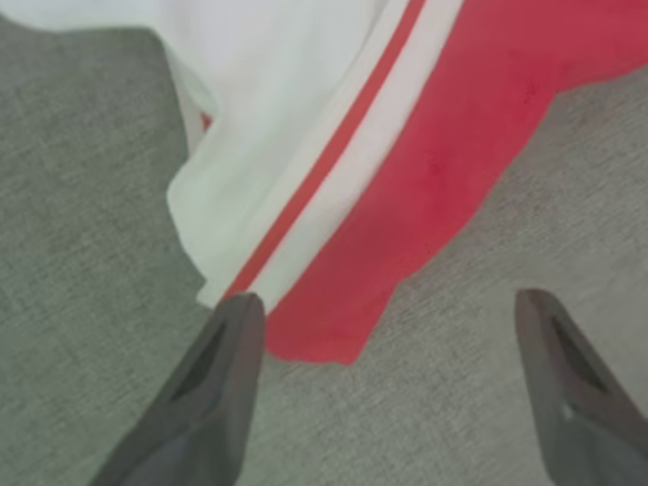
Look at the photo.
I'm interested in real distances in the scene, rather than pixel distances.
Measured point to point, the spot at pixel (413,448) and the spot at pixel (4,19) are 15.9 centimetres apart.
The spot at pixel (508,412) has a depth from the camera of 19.0 centimetres.
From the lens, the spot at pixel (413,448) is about 18.4 centimetres away.
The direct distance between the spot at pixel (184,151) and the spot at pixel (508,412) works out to 12.2 centimetres.
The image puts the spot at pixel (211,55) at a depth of 16.2 centimetres.
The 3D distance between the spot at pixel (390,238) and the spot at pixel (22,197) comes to 9.4 centimetres.
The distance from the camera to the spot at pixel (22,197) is 16.4 centimetres.
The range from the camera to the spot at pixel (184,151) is 16.8 centimetres.
